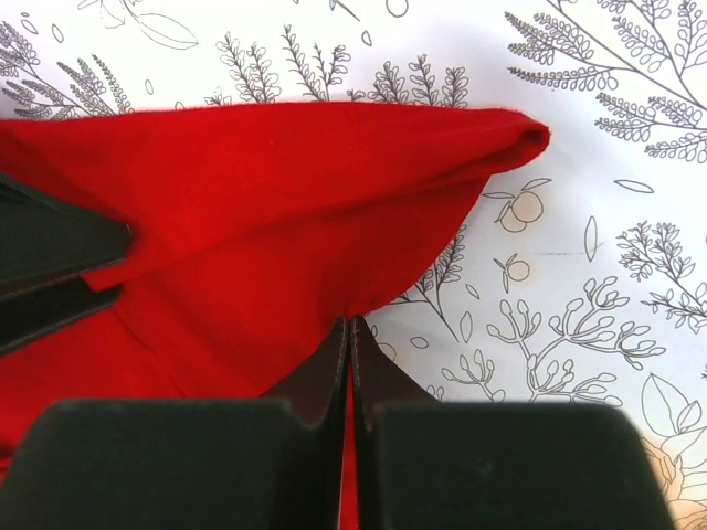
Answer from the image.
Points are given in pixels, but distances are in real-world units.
Input: Distance, pixel (87, 388) to pixel (455, 86)?
Output: My estimate is 183 mm.
Input: Estimate the camera's range to pixel (601, 268).
Output: The camera is 133 mm from pixel (601, 268).
Input: Which has the lower depth value, pixel (455, 86) or pixel (87, 388)?
Output: Pixel (455, 86) is closer to the camera.
Input: How far does pixel (197, 117) lie from the point of view of this shot?
Output: Somewhere near 137 mm.
Input: How far does the camera sit from pixel (314, 318)?
Output: That's 150 mm.
Input: Pixel (75, 40) is how far from pixel (197, 117)?
Output: approx 48 mm
Input: the depth at pixel (75, 40)?
Output: Somewhere near 139 mm.
Input: How far away does pixel (225, 43) sit from the point where this was shot?
Output: It's about 131 mm away.
